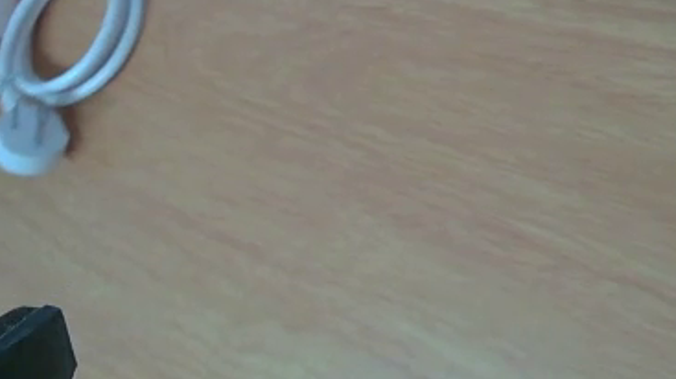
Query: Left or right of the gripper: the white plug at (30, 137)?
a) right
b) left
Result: b
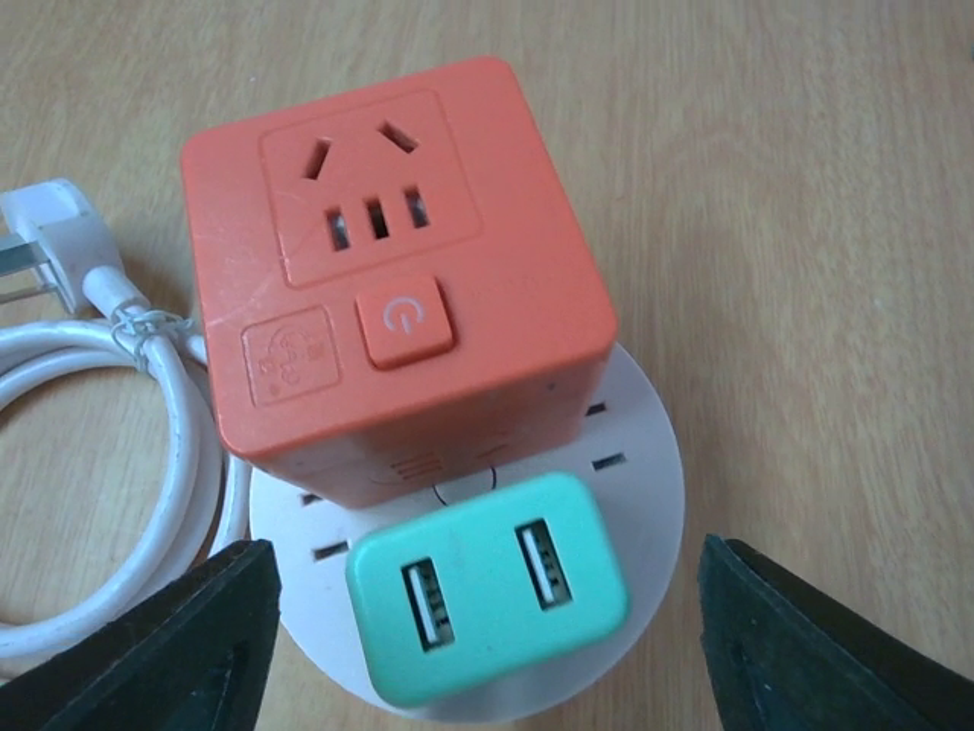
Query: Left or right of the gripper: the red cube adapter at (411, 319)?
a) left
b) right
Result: a
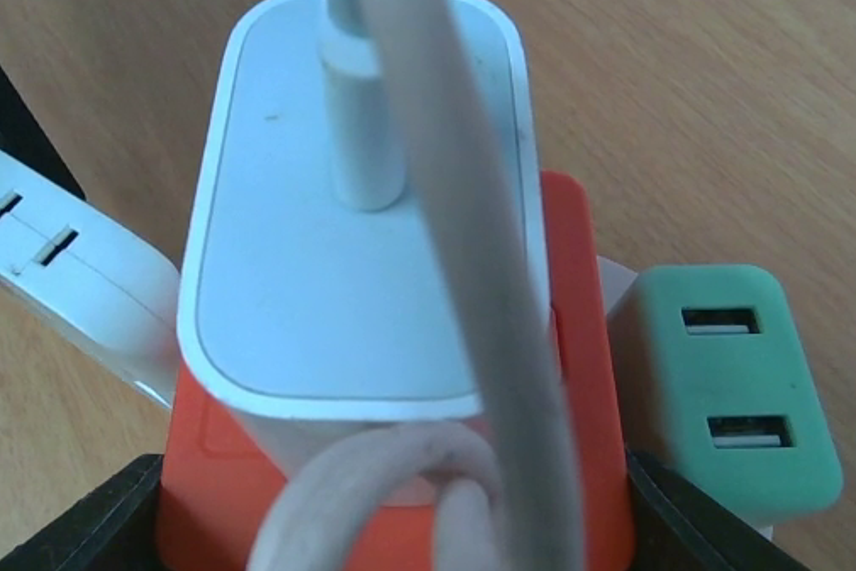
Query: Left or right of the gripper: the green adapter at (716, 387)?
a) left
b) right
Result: b
